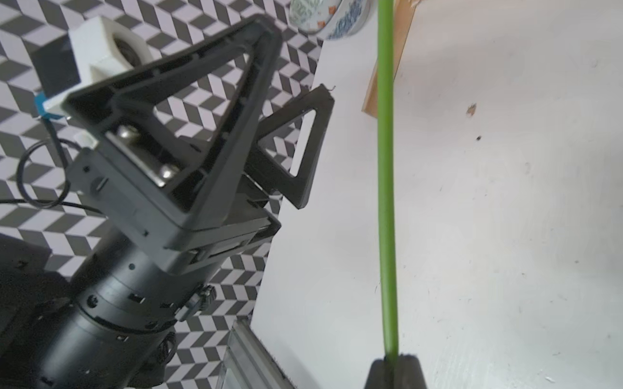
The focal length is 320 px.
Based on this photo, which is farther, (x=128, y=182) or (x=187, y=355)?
(x=187, y=355)

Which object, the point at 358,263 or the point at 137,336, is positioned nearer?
the point at 137,336

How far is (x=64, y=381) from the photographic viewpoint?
0.20 m

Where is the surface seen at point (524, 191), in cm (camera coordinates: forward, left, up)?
(20.3, -15.1, 0.2)

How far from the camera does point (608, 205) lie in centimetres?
16.0

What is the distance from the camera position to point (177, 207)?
0.14 m

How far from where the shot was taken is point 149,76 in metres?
0.15

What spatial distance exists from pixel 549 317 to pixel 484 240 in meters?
0.06

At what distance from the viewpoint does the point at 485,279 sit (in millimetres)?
216

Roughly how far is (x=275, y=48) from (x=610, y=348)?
22.2cm

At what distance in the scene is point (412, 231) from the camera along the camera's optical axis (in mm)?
281

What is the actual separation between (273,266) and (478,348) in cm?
32.8

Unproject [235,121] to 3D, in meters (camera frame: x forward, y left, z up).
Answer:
(0.141, 0.029, 0.028)

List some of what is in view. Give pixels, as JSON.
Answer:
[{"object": "pink tulip", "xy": [386, 135]}]

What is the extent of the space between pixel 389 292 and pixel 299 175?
14.8 centimetres

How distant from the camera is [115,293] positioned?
18.7 cm

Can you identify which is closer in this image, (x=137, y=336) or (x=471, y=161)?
(x=137, y=336)

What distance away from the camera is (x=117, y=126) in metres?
0.14
